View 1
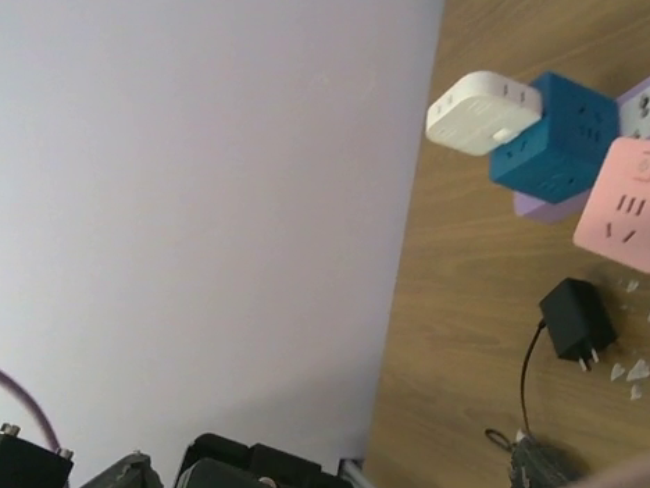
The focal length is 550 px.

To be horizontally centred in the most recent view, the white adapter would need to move left.
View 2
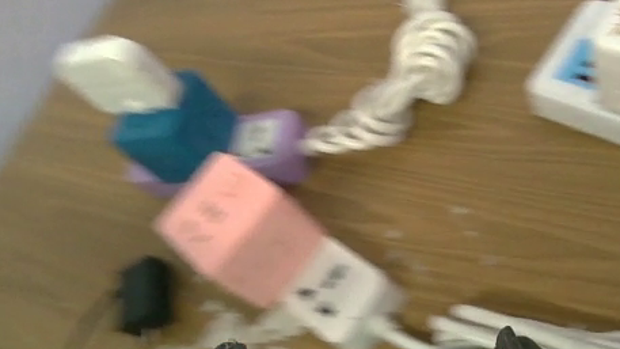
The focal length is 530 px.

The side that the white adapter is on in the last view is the left.
